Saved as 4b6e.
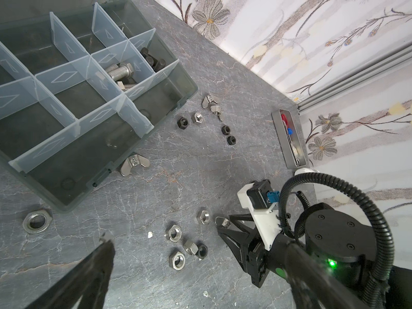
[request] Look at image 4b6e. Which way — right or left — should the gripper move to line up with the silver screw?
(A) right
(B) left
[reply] (B)
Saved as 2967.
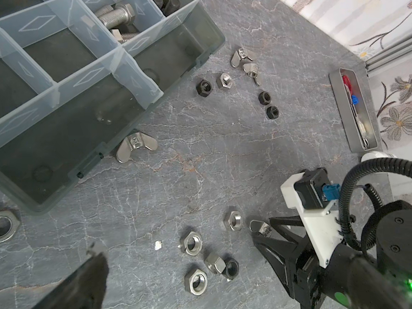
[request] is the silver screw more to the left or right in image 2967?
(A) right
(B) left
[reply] (B)
